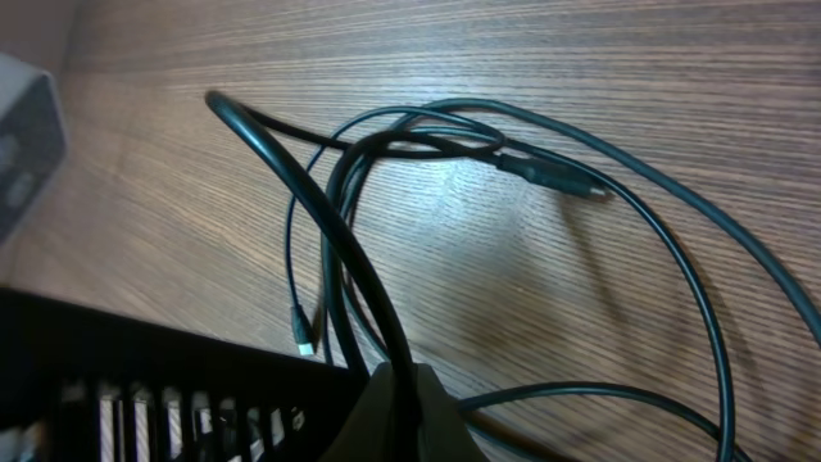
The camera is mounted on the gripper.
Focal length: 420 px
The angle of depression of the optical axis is 56 deg.
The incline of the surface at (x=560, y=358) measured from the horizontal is 0 deg.
